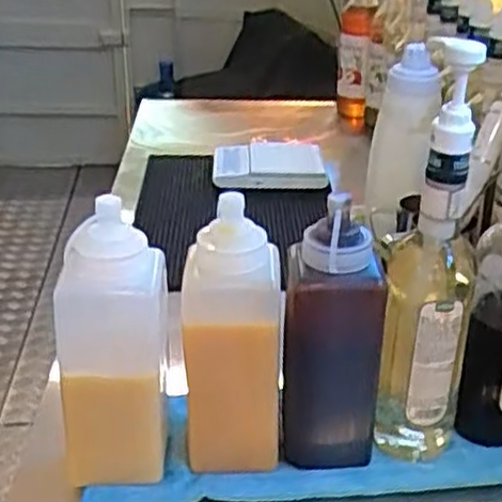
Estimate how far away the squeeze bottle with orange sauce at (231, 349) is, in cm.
65.8
